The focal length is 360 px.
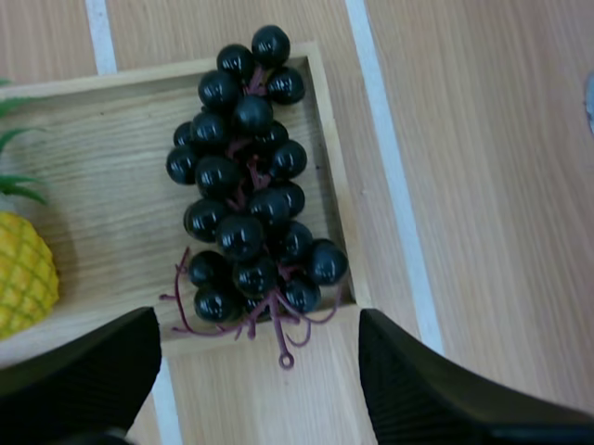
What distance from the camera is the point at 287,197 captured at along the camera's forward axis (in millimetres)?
183

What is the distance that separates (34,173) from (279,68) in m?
0.156

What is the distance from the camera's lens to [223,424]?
21.4 centimetres

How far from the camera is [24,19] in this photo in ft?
0.739

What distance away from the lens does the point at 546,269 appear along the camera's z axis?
0.230 meters

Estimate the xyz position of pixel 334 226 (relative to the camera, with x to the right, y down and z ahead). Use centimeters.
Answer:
(2.1, 0.0, 21.6)

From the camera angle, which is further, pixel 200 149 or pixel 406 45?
pixel 406 45

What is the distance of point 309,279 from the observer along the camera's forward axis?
18.0 cm

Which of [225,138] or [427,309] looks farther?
[427,309]

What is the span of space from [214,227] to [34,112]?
0.143 m

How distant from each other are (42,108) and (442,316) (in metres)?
0.271

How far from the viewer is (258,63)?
19.2cm

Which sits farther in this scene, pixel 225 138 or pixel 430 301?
pixel 430 301

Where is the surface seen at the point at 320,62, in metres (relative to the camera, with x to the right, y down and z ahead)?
(0.012, -0.094, 0.207)

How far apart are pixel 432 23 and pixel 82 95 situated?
0.223 meters

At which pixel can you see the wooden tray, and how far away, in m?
(103, 185), 0.211 m

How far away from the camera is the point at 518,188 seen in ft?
0.763

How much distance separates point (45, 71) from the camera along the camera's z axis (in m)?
0.224
